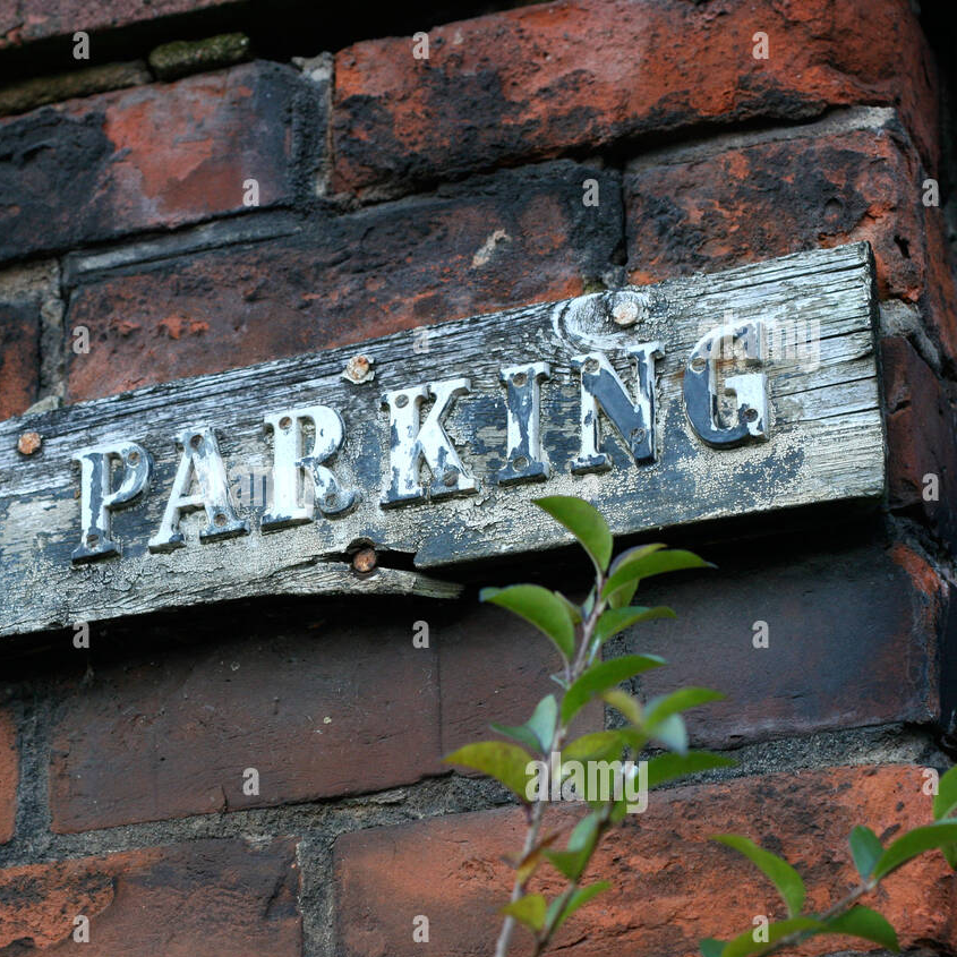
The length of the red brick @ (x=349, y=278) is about 9.5 in.
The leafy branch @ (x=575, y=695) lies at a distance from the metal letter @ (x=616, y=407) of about 9.0 in.
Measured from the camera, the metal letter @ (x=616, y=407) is 43.9 in away.
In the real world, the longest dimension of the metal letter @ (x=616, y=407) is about 2.0 in.
